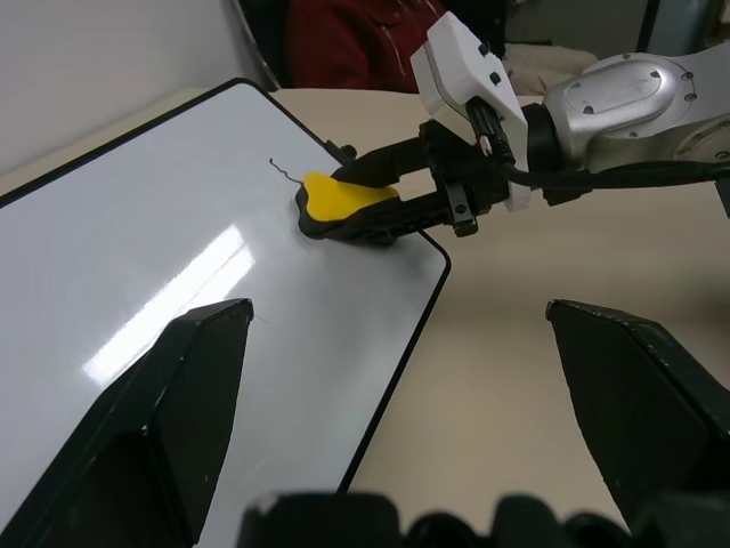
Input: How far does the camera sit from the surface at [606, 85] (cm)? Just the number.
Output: 22.5
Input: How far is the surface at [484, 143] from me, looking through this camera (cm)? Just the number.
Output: 19.3
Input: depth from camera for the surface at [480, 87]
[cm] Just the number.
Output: 18.7
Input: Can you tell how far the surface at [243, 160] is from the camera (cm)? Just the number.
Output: 27.4
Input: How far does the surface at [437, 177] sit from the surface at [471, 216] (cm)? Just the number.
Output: 2.8
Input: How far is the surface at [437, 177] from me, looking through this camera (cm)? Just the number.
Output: 24.4
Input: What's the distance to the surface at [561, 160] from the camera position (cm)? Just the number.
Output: 23.9
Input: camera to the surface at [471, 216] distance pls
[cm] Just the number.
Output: 24.2
